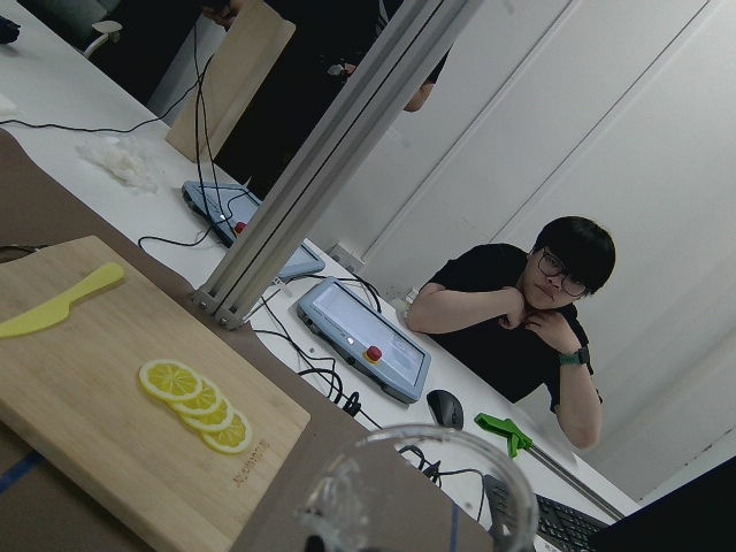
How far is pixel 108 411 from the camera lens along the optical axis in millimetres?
444

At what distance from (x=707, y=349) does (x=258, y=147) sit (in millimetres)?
1999

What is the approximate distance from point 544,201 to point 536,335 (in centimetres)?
124.5

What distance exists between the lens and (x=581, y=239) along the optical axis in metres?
1.18

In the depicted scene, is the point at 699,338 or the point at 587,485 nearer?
the point at 587,485

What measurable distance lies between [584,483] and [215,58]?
51.49 inches

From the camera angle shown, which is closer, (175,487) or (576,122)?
(175,487)

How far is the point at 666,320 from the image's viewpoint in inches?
97.40

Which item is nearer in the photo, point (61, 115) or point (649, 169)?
point (61, 115)

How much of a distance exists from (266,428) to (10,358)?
0.778ft

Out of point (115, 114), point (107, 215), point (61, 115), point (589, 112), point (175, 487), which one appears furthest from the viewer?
point (589, 112)

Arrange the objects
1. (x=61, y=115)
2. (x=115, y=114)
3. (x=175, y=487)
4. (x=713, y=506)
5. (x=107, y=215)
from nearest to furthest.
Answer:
(x=175, y=487), (x=713, y=506), (x=107, y=215), (x=61, y=115), (x=115, y=114)

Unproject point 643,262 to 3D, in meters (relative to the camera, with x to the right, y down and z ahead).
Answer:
(1.252, -0.052, 2.429)

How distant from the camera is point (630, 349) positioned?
2.54 metres

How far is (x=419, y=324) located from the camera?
1.31 m

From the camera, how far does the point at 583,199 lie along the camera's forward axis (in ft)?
7.84

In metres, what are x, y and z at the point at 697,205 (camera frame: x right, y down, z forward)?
(1.435, -0.302, 2.321)

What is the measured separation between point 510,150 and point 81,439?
2.26m

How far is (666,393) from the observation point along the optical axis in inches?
90.67

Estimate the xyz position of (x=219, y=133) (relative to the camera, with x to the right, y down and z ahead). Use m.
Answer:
(-0.362, -0.338, 1.282)

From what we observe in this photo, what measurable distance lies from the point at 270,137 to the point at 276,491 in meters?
1.23

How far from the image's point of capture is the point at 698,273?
7.859 ft

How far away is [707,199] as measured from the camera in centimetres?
230.8
